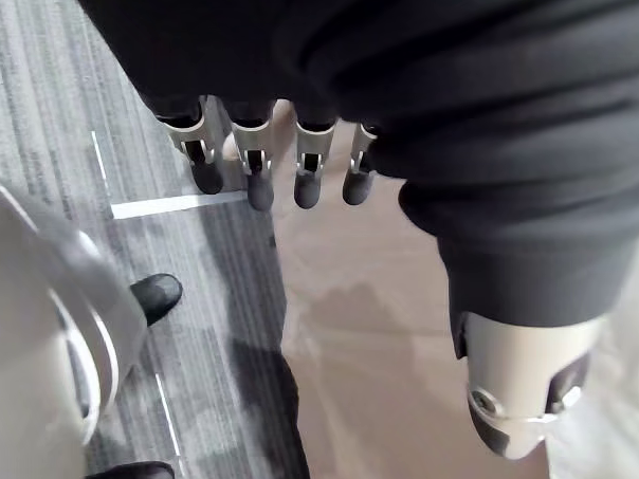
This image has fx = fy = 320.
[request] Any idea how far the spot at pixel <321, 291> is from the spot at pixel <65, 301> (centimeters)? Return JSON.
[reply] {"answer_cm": 26.5}
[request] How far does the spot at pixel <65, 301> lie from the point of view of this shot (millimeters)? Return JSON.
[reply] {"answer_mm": 225}
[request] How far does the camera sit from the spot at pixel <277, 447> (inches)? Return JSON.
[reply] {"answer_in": 24.7}
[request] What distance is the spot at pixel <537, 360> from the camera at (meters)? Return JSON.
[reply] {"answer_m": 0.070}
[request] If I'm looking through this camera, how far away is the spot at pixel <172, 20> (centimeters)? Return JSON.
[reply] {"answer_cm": 6.7}
